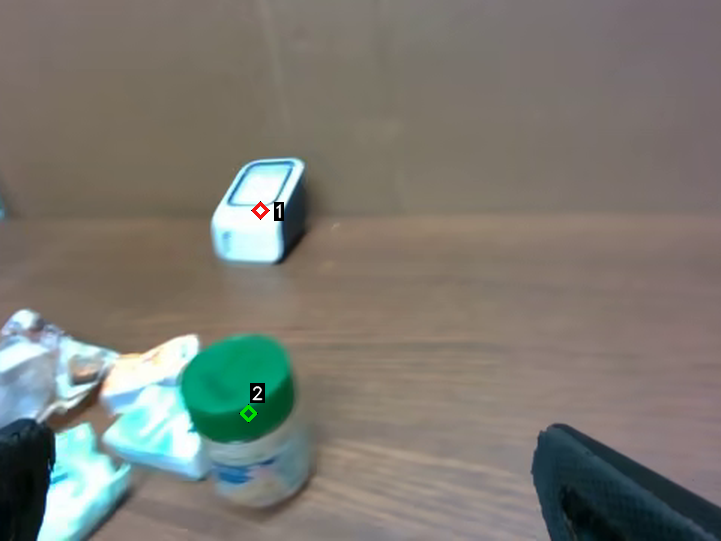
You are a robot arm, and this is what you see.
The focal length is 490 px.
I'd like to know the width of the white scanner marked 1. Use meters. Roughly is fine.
0.11 m.
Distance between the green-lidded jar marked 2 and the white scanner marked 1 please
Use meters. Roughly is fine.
0.34 m.
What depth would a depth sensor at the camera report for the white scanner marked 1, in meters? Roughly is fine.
0.56 m.
